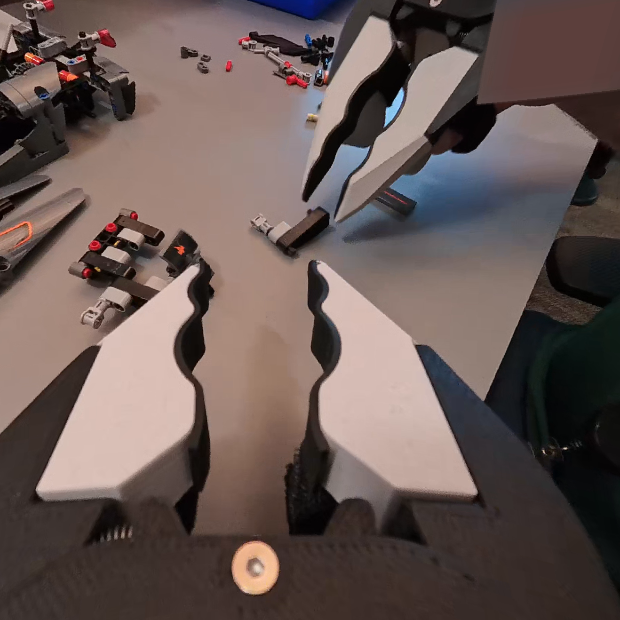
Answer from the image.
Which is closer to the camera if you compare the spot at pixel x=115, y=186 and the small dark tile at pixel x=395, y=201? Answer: the spot at pixel x=115, y=186
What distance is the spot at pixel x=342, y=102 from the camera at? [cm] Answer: 22.3 cm
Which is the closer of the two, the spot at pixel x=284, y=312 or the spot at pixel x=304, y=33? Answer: the spot at pixel x=284, y=312
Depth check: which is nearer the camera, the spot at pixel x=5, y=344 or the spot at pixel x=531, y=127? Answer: the spot at pixel x=5, y=344
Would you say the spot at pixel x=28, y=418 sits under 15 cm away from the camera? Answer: yes
